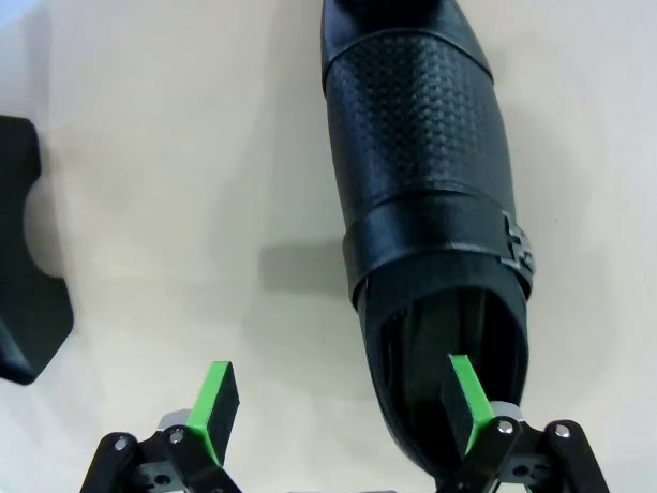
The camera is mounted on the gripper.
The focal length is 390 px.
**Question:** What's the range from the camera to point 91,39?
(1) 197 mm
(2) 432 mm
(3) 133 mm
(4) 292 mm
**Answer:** (1)

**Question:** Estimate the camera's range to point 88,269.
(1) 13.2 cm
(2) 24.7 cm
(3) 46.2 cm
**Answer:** (2)

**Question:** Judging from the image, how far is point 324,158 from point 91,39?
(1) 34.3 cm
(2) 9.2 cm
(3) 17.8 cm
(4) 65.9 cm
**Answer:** (3)

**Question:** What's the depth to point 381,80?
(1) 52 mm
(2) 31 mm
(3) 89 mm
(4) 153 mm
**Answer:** (4)

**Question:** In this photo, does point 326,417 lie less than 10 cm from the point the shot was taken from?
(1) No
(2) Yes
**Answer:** (1)

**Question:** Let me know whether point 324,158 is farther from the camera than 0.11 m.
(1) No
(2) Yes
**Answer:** (2)

